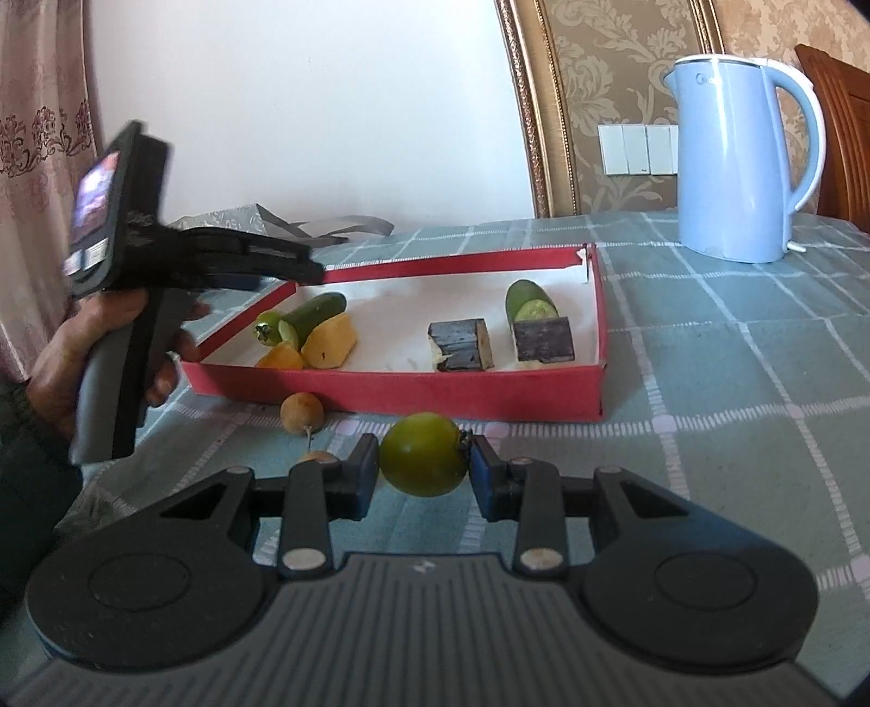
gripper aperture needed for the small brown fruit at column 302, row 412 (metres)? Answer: The small brown fruit at column 302, row 412: about 0.028 m.
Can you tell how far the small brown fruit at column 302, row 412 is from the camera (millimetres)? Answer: Depth: 230 mm.
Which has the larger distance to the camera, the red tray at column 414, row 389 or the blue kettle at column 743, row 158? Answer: The blue kettle, it's more distant.
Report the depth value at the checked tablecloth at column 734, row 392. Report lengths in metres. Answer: Depth: 0.181 m.
